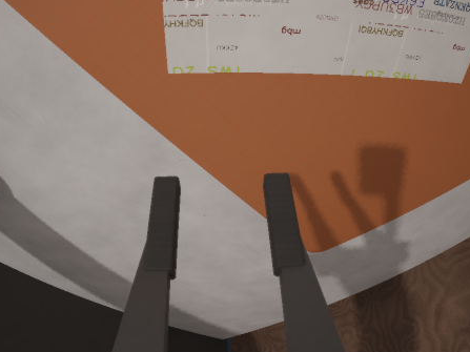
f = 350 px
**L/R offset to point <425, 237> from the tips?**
25.2cm to the right or so.

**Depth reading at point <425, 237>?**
Close to 36.8cm.

